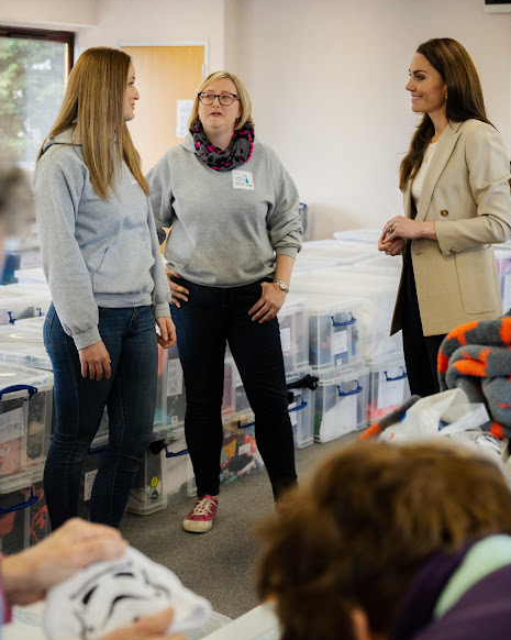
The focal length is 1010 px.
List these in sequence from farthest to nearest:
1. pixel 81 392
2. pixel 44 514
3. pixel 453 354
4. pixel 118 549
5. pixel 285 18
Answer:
pixel 285 18 > pixel 44 514 > pixel 81 392 > pixel 453 354 > pixel 118 549

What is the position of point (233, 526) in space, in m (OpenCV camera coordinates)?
(-0.08, 0.71, 3.50)

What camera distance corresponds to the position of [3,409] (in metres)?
2.98

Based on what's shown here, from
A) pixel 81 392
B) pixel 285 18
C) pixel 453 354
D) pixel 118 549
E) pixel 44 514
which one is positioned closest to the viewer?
pixel 118 549

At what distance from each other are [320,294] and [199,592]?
1.89 m

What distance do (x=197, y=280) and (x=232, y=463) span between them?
108 cm

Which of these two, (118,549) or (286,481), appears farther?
(286,481)

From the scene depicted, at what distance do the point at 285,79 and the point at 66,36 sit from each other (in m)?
2.14

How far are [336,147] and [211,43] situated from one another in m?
1.39

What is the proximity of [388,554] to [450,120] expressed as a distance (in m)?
2.50

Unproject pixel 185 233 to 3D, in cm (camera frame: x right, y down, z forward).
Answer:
(-22, -27, 322)

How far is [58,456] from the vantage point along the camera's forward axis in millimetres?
2729

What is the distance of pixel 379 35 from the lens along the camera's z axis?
26.3 ft

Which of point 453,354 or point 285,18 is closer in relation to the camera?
point 453,354

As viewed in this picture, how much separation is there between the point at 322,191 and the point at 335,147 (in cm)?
37

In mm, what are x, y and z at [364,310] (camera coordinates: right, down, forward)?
(487, -42, 4546)

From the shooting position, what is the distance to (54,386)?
9.36ft

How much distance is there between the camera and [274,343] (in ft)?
10.6

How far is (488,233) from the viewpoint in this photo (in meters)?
3.04

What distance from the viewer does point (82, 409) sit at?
106 inches

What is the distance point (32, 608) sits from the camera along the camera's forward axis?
1854 millimetres

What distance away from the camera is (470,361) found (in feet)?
6.74

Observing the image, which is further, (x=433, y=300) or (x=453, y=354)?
(x=433, y=300)
